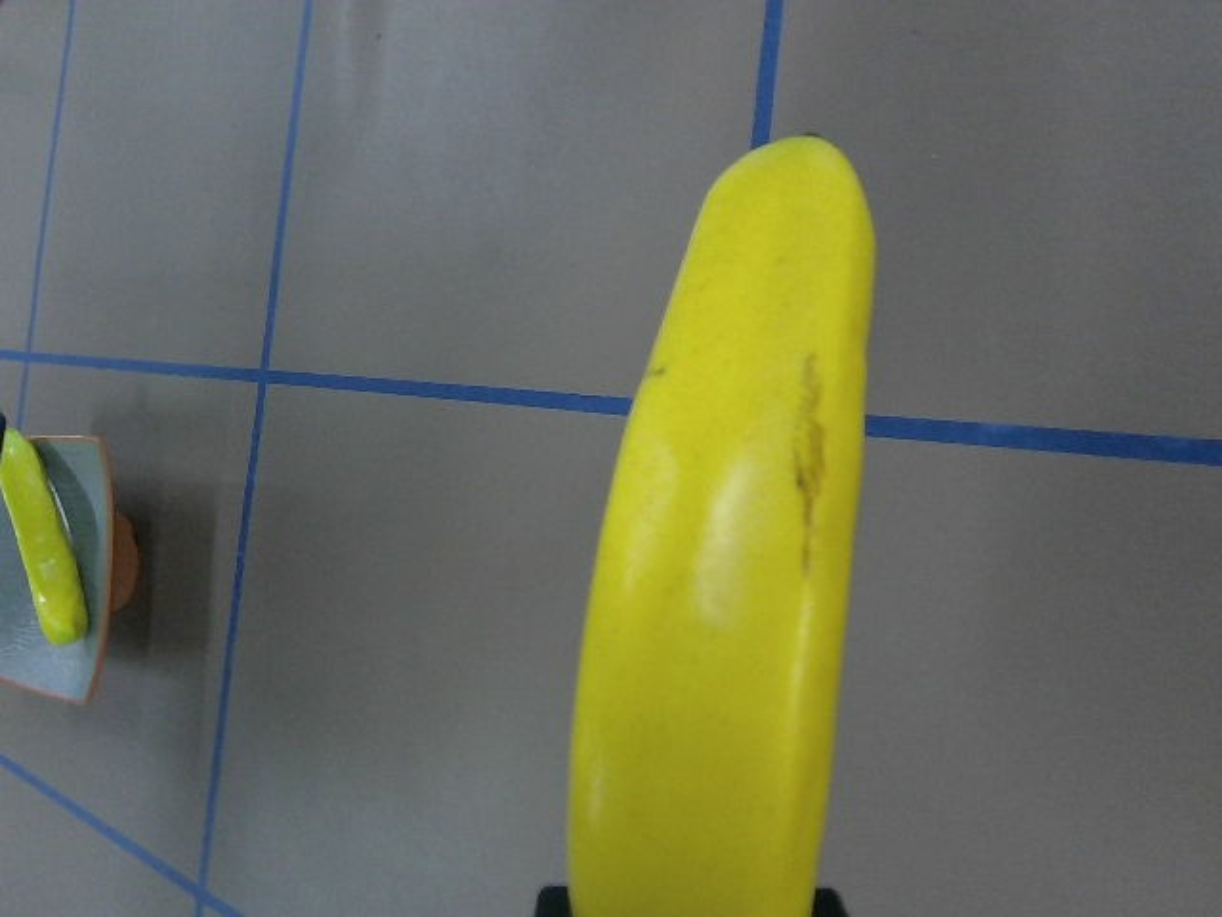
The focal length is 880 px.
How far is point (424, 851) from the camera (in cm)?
56.9
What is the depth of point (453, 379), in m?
0.586
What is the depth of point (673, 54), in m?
0.501
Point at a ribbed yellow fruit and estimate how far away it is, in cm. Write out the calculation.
Pixel: (718, 593)
Endpoints: (606, 518), (853, 542)
Span in the image = √((853 − 606)² + (542 − 518)²) = 248 px
Physical span ≈ 3.7 cm
Distance from the camera = focal length × physical span ÷ span in the image = 880 × 3.7 ÷ 248 = 13.1 cm
